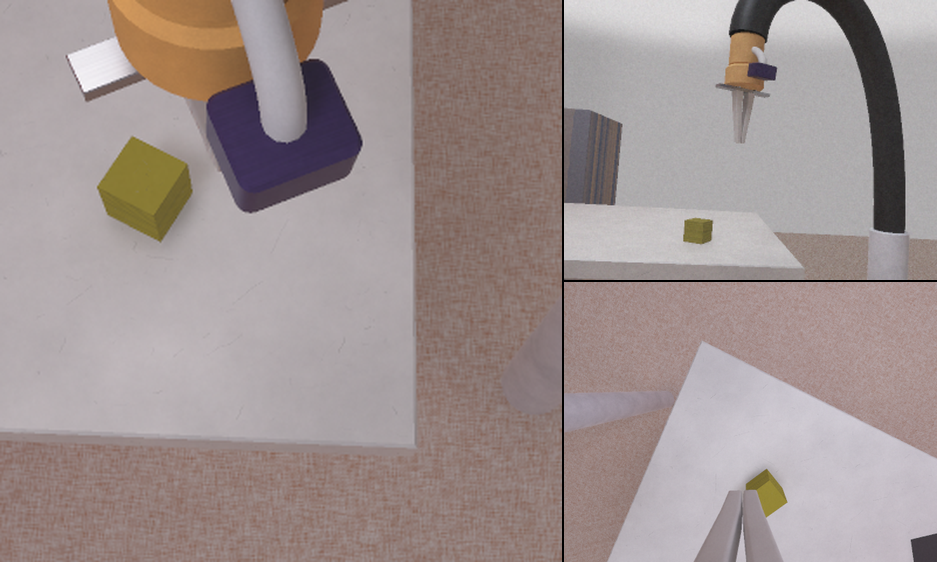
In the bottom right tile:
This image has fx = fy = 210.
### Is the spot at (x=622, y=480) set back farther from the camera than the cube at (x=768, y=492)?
yes

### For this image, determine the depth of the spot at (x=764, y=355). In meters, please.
1.057 m

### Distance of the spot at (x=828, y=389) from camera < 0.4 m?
no

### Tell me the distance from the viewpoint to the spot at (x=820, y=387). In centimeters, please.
108.8 cm

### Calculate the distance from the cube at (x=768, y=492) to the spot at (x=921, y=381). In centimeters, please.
124.2 cm

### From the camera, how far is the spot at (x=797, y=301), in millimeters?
1019 mm

